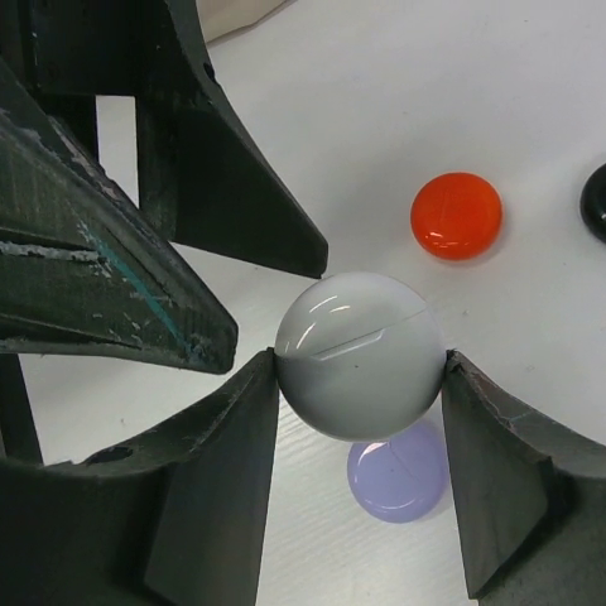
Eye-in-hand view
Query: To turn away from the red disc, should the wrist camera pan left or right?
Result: left
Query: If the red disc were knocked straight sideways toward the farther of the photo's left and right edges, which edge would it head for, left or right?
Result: left
